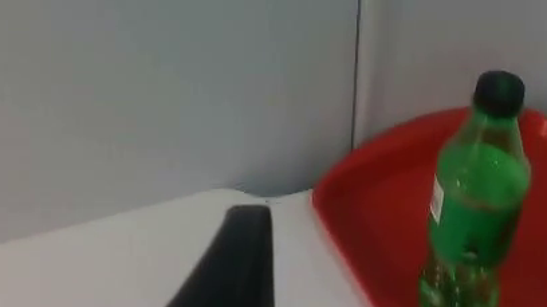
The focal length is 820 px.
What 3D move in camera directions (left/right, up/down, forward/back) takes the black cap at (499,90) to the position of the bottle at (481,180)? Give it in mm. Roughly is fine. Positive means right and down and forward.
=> (-4, +61, +32)
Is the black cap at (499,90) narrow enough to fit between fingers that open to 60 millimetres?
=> Yes
